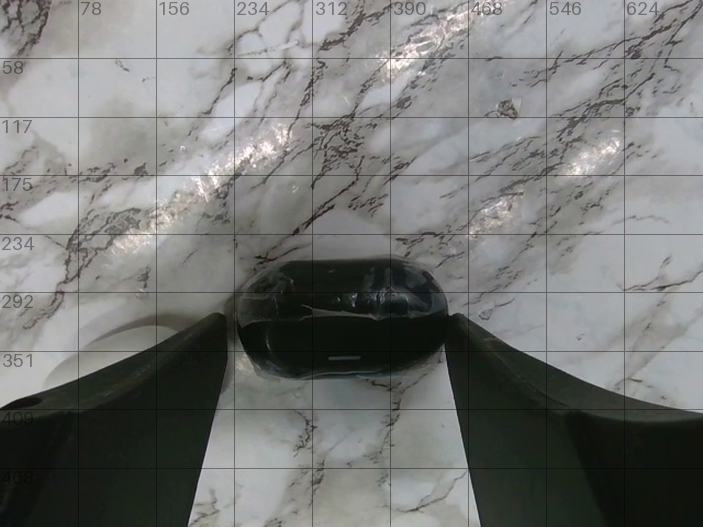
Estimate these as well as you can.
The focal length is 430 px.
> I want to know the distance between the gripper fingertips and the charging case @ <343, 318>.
0.023 meters
